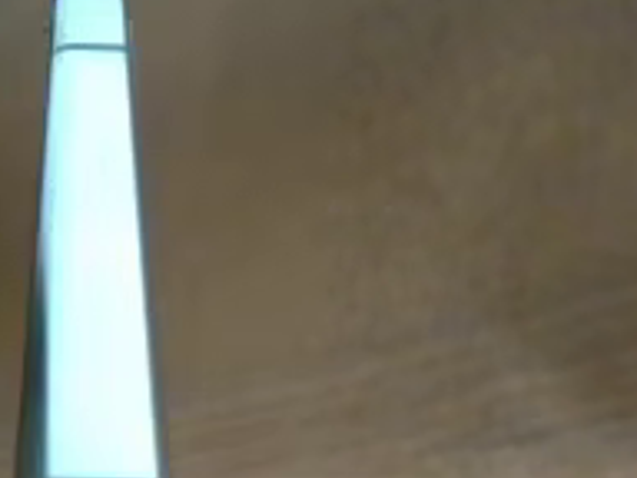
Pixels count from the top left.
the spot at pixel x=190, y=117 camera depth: 0.49 m
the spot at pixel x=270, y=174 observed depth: 0.45 m
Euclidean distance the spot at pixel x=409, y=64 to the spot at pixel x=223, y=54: 0.11 m
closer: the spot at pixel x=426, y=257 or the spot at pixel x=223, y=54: The spot at pixel x=426, y=257
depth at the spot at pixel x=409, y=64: 0.40 m
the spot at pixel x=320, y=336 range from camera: 0.41 m
